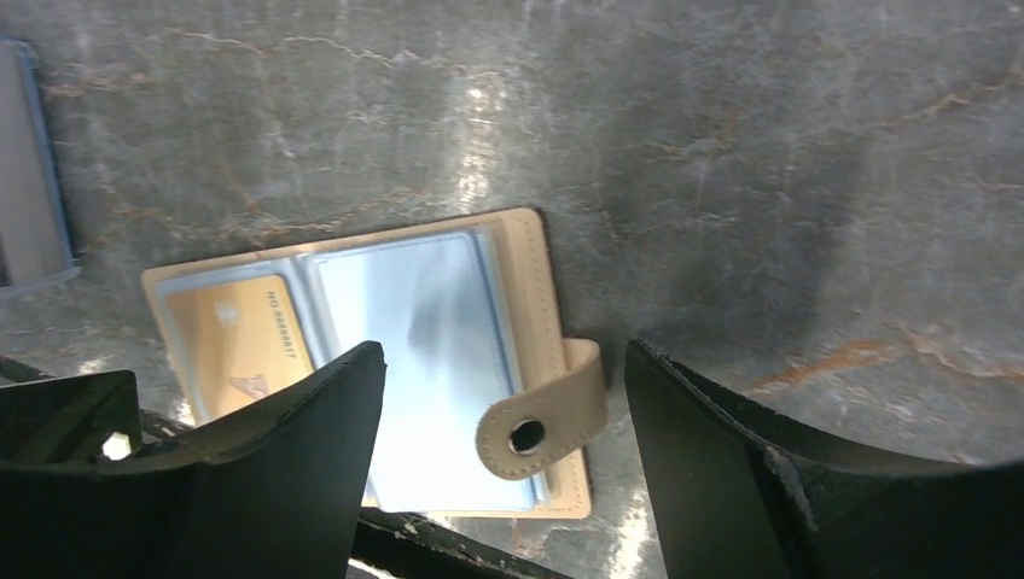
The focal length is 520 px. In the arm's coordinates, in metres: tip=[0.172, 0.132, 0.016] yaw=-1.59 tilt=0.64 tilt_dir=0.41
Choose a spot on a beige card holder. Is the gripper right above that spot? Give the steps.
Beige card holder: at (559, 401)
Going straight down, the gripper lands at: (519, 333)
Error right in the image ≈ 0.016 m
Error up in the image ≈ -0.013 m
Image right, in the arm's axes = (cos(yaw), sin(yaw)) = (cos(-1.59), sin(-1.59)) = (-0.019, -1.000)
Image up, in the arm's axes = (-sin(yaw), cos(yaw)) = (1.000, -0.019)
Move = error right × image right + error up × image up = 0.016 × (-0.019, -1.000) + (-0.013) × (1.000, -0.019) = (-0.013, -0.016) m
Goal = tip + move = (0.172, 0.132) + (-0.013, -0.016) = (0.159, 0.116) m
Length of the move = √((-0.013)² + (-0.016)²) = 0.021 m
Lined up (within 0.02 m)? 0.021 ≥ 0.02, so no
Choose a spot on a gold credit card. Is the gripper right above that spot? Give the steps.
Gold credit card: at (236, 320)
Going straight down, the gripper lands at: (519, 333)
Error right in the image ≈ -0.107 m
Error up in the image ≈ -0.006 m (measured in the arm's xy plane; from this camera angle, the point appears above the landing spot)
Image right, in the arm's axes = (cos(yaw), sin(yaw)) = (cos(-1.59), sin(-1.59)) = (-0.019, -1.000)
Image up, in the arm's axes = (-sin(yaw), cos(yaw)) = (1.000, -0.019)
Move = error right × image right + error up × image up = -0.107 × (-0.019, -1.000) + (-0.006) × (1.000, -0.019) = (-0.004, 0.107) m
Goal = tip + move = (0.172, 0.132) + (-0.004, 0.107) = (0.168, 0.239) m
Length of the move = √((-0.004)² + 0.107²) = 0.107 m
Lined up (within 0.02 m)? 0.107 ≥ 0.02, so no
